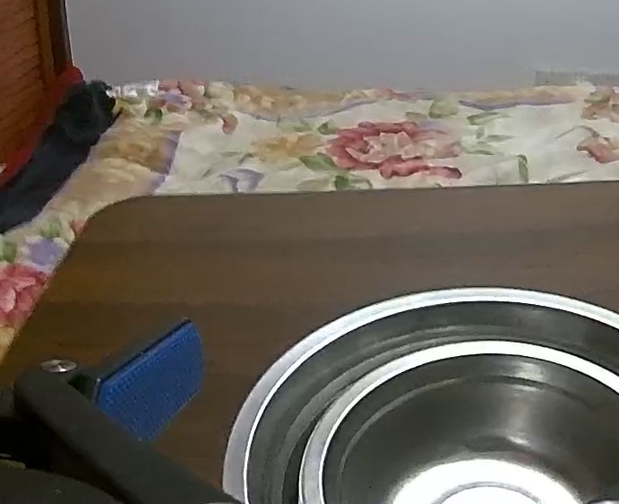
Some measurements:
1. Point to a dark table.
x=505, y=238
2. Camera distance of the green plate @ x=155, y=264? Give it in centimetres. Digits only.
no green plate visible
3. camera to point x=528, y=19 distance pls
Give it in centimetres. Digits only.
206
